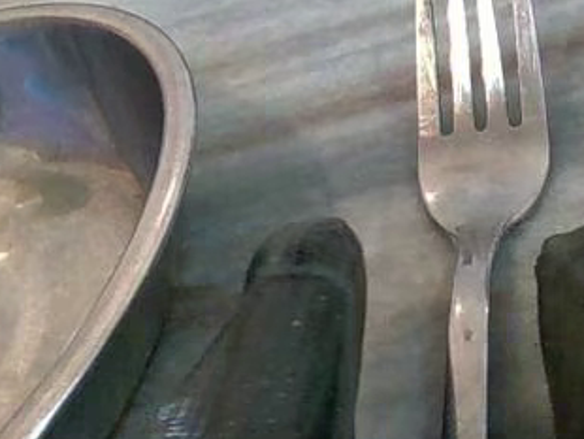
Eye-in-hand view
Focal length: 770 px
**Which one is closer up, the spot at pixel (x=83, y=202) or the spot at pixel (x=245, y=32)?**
the spot at pixel (x=83, y=202)

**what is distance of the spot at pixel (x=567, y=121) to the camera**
Estimated at 132 millimetres.

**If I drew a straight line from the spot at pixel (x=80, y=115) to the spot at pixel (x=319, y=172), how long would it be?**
Looks like 53 millimetres.

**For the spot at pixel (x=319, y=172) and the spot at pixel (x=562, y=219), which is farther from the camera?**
It's the spot at pixel (x=319, y=172).

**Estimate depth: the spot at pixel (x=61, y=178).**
About 168 millimetres from the camera.

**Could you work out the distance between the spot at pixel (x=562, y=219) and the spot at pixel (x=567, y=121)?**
Best guess: 24 millimetres.

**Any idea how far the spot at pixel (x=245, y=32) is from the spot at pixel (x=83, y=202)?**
I'd say 67 millimetres.

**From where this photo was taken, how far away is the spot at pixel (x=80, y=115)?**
166 millimetres or so.

